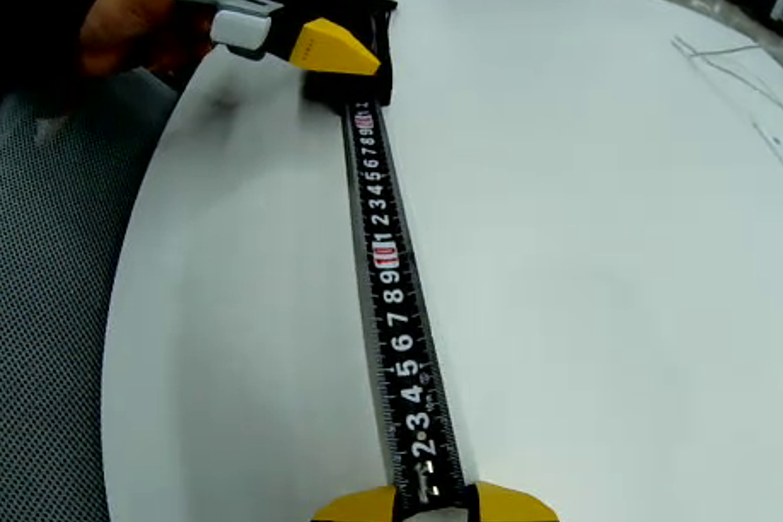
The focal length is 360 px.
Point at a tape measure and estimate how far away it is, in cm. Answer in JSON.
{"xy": [406, 382], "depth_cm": 11.9}
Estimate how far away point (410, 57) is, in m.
0.23
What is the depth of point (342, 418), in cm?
13.5
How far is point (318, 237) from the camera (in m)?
0.17
